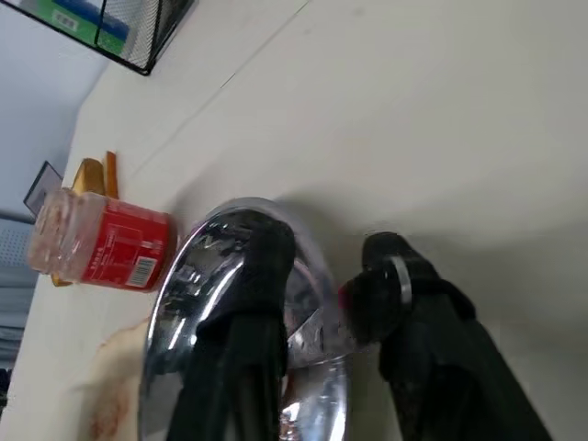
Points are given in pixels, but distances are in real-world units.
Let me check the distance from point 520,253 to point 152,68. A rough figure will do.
about 0.47 metres
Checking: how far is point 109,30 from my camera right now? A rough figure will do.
about 0.51 metres
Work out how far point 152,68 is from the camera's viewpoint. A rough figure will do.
about 0.45 metres
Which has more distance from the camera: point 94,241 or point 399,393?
point 94,241
